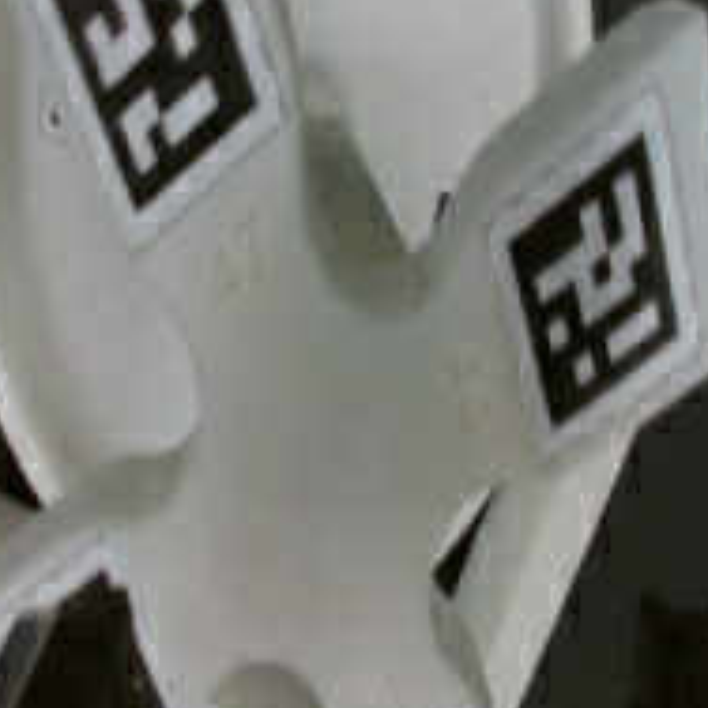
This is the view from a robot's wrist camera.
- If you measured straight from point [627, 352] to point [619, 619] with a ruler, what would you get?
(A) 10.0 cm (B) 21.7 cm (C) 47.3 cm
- (B) 21.7 cm
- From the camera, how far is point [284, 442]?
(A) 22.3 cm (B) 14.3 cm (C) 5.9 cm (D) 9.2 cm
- (D) 9.2 cm
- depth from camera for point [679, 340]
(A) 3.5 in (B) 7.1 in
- (A) 3.5 in
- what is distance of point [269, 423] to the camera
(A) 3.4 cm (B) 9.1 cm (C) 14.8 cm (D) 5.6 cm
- (B) 9.1 cm
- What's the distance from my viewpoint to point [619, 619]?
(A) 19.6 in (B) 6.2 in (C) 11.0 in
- (C) 11.0 in
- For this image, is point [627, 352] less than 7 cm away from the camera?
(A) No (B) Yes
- (A) No
